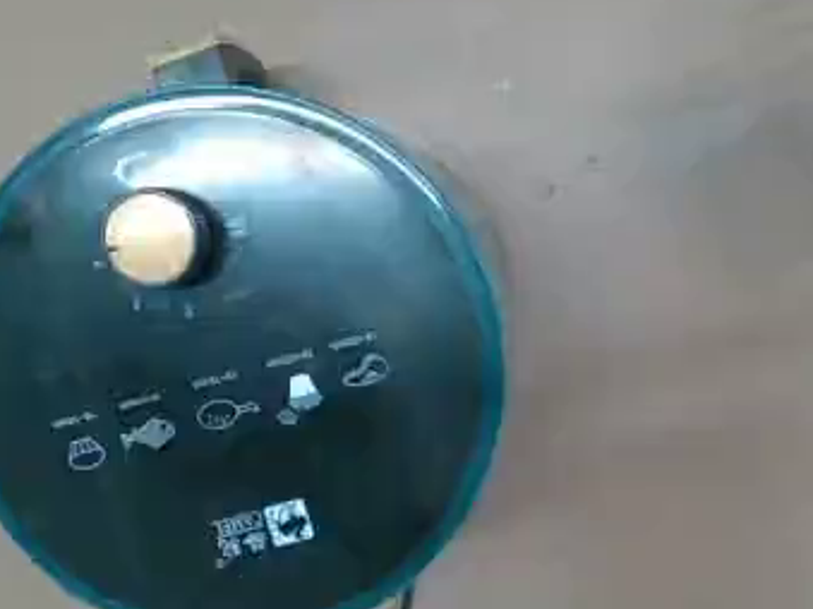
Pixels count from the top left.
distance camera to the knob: 316 millimetres
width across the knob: 36 millimetres
